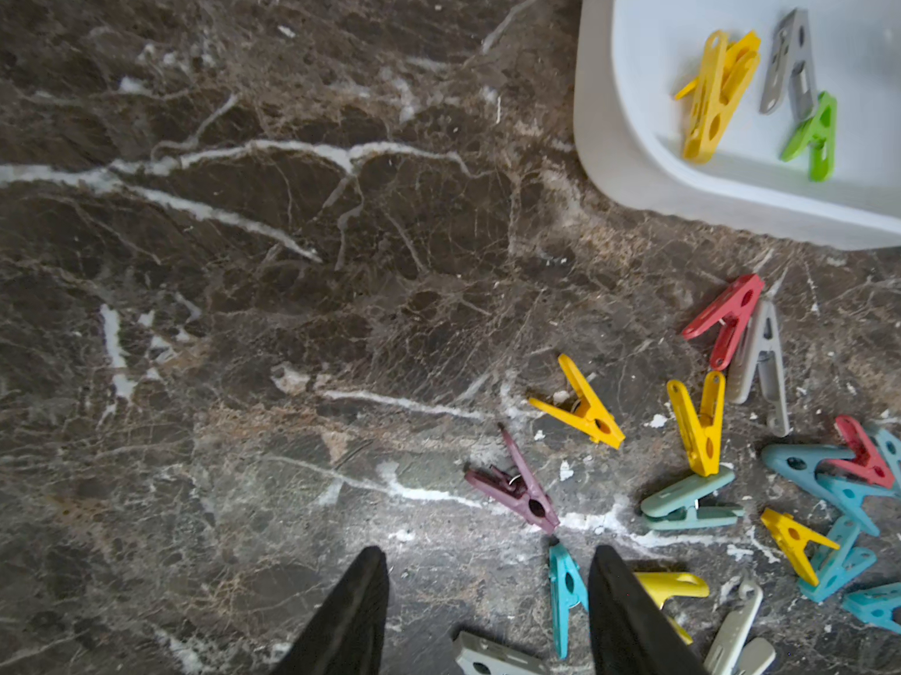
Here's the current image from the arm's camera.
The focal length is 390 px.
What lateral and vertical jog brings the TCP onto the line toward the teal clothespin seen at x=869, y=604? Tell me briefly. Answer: Move the gripper 25.5 cm right and 17.1 cm down.
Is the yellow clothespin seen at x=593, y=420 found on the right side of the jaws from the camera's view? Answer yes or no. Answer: Yes.
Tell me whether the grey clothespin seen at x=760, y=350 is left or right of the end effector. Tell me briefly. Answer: Right, as far as I can tell.
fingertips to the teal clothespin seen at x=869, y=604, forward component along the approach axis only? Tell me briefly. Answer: 9.7 cm from the fingertips.
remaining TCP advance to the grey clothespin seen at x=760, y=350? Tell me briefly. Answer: 14.0 cm from the fingertips.
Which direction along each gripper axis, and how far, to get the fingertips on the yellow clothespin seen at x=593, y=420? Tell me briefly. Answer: Move 5.8 cm right, 3.8 cm down and 10.8 cm forward.
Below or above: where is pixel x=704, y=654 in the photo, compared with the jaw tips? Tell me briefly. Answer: In the photo, pixel x=704, y=654 is below the jaw tips.
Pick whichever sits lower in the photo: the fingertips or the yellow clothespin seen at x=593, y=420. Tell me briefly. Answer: The fingertips are lower in the photo.
